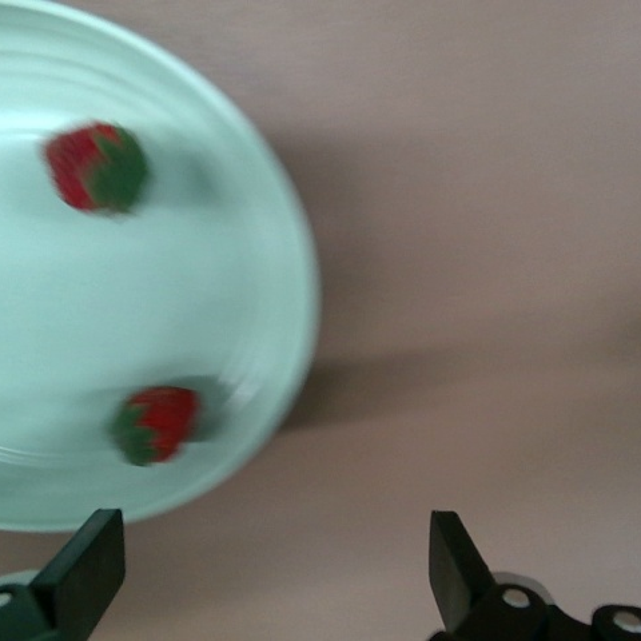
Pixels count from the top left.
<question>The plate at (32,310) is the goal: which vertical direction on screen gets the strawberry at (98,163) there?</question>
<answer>down</answer>
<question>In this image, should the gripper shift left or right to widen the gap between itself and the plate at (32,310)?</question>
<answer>right</answer>
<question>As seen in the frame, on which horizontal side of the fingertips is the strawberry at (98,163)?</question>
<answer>left</answer>
